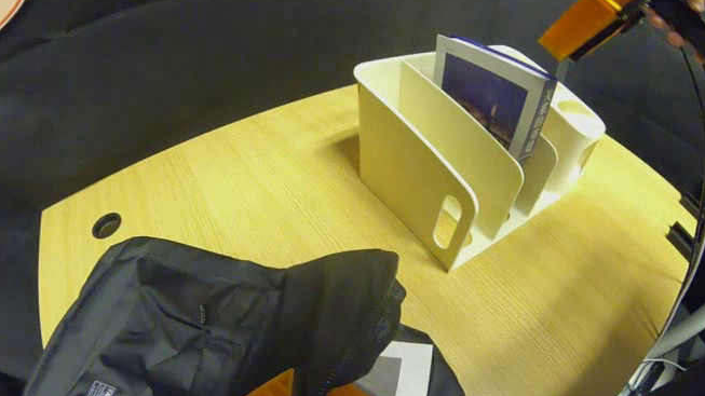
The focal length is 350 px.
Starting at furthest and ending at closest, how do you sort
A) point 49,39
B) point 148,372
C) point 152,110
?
point 152,110 → point 49,39 → point 148,372

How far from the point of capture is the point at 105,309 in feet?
0.914

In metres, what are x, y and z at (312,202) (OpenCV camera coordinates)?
(-0.058, 0.007, 0.500)

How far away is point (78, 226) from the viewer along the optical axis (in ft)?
1.527

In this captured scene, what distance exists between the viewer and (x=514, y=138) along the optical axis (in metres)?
0.390

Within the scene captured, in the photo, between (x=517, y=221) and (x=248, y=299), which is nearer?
(x=248, y=299)

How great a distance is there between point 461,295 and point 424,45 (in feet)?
2.095

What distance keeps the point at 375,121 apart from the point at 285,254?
0.733ft

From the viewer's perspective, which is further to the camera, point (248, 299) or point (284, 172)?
point (284, 172)

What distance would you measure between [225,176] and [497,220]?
1.391 feet

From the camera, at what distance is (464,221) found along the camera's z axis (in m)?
0.357

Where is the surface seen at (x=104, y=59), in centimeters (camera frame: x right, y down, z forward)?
(-36.2, -26.3, 39.2)

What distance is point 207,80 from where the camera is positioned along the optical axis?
21.26 inches

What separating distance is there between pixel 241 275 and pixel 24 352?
0.458 m

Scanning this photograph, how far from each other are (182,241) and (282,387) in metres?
0.396

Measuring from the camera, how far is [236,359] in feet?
0.880

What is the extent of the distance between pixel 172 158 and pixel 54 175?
0.791 feet

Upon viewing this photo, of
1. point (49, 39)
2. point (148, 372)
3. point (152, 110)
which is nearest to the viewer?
point (148, 372)

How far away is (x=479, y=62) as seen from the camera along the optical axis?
374mm

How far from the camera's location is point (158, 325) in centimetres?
28.2

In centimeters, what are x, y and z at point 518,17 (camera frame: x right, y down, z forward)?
(47.3, -57.3, 74.7)

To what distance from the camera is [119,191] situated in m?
0.524

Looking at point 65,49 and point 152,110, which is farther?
point 152,110
